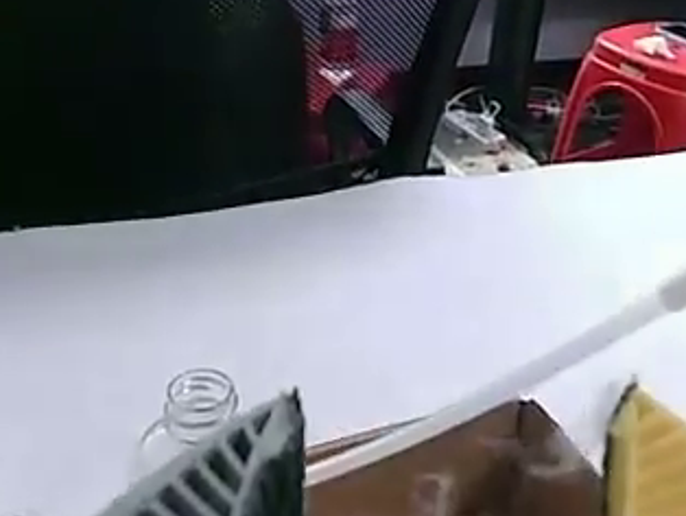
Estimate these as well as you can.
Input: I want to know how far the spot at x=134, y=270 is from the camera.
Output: 42.2 centimeters
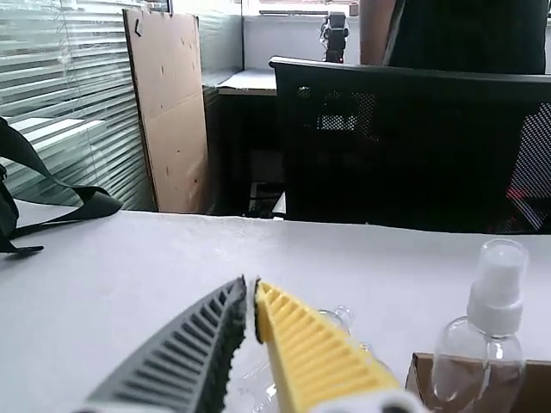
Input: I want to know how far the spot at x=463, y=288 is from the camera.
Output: 34.3 centimeters
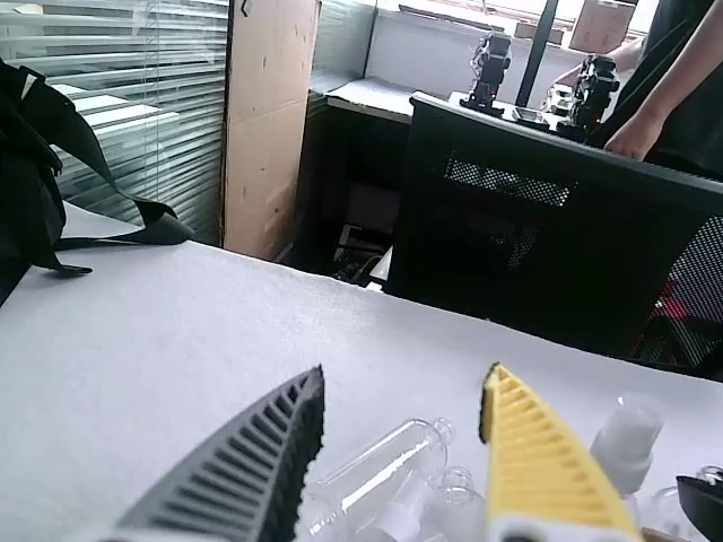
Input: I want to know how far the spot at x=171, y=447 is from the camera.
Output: 32.5 centimeters
